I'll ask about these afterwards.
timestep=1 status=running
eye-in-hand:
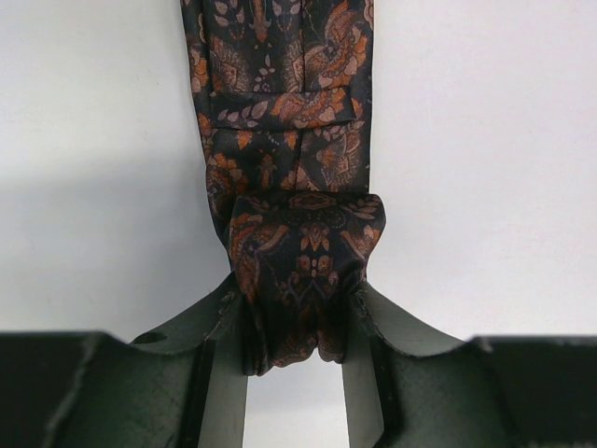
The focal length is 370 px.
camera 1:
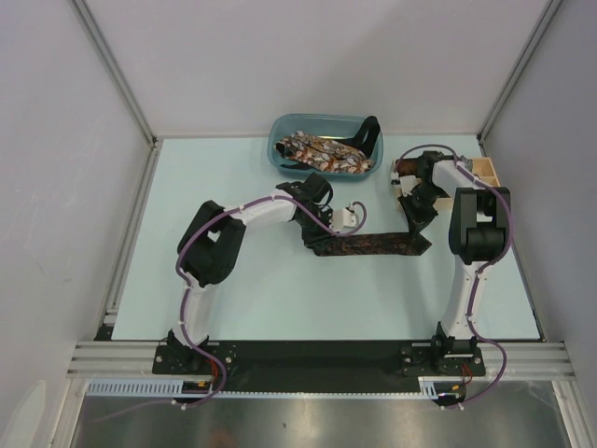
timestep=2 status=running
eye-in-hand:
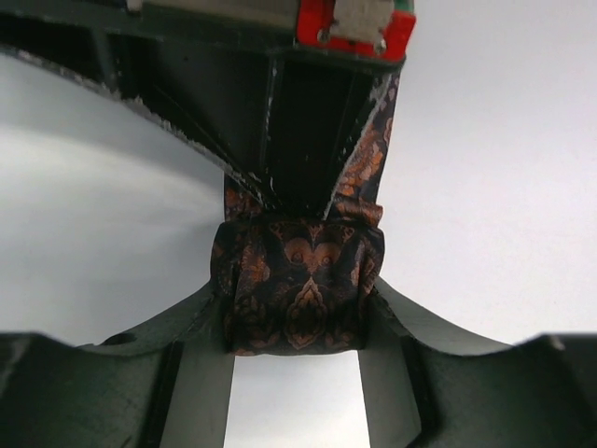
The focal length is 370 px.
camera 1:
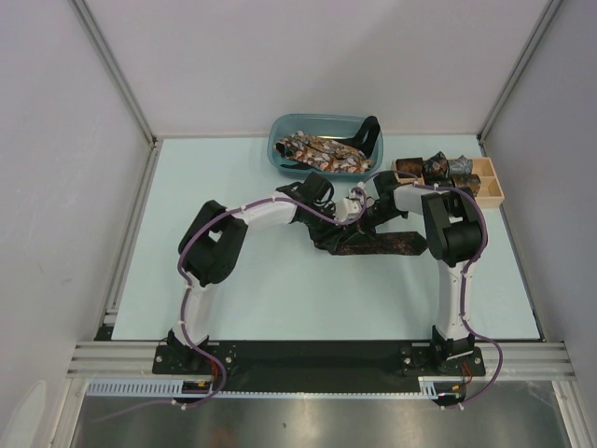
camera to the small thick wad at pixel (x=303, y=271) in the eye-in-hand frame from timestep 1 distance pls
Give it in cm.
11.2

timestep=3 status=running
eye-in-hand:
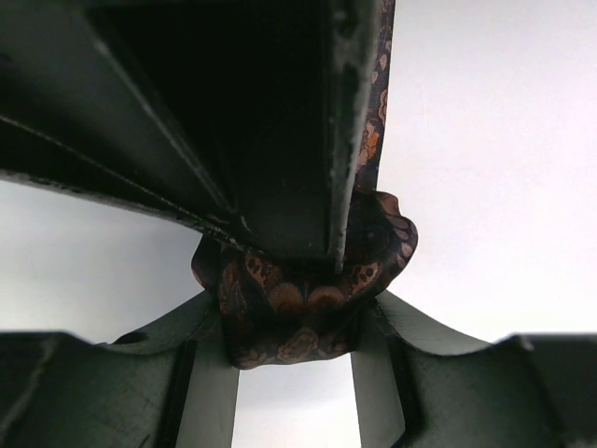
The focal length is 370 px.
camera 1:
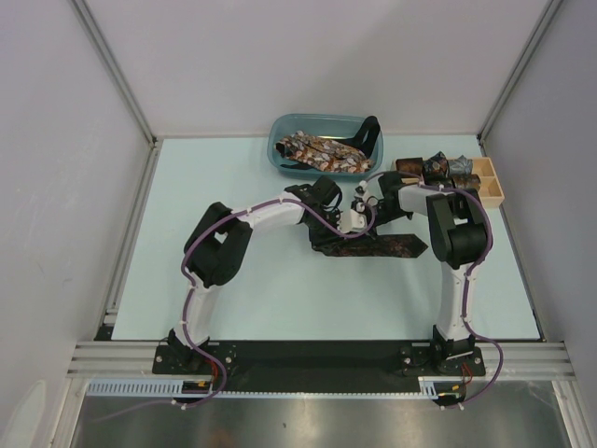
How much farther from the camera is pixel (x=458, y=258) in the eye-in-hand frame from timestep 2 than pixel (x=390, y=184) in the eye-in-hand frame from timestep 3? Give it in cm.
3.4

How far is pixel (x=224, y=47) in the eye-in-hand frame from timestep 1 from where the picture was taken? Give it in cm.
12.3

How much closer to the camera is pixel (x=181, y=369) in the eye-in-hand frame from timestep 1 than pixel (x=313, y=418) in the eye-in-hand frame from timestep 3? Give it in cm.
12.3

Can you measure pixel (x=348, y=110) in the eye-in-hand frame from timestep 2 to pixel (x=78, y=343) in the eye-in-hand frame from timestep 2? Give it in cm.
14.7

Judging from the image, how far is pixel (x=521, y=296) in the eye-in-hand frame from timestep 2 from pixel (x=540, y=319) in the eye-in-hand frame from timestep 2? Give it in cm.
1.9

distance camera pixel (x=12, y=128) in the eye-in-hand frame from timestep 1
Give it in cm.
13.4

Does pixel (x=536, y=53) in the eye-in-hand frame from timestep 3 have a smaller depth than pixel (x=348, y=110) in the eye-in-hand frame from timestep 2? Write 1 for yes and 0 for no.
0

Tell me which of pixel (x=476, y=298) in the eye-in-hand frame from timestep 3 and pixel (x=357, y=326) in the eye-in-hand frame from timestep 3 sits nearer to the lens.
pixel (x=357, y=326) in the eye-in-hand frame from timestep 3

